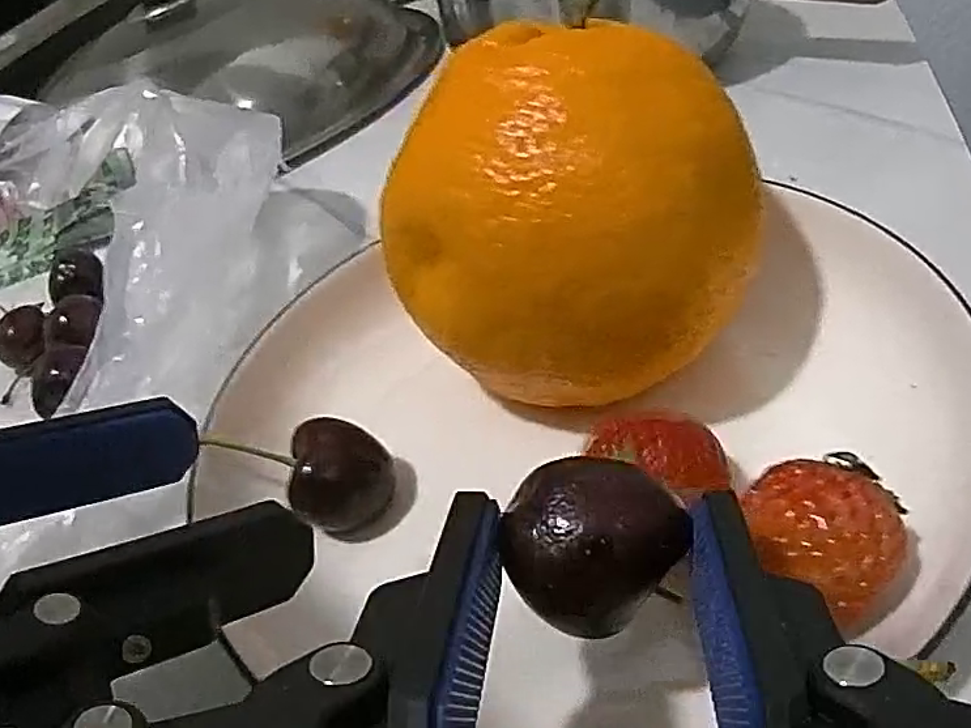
- Using column numbers that increase to the right, is the column of the loose cherry @ (343, 477) the smaller number compared with the dark cherry @ (591, 545)?
- Yes.
- If the plate @ (945, 364) were pushed a little toward the left edge of the frame, would it get farther from the centre?
- No.
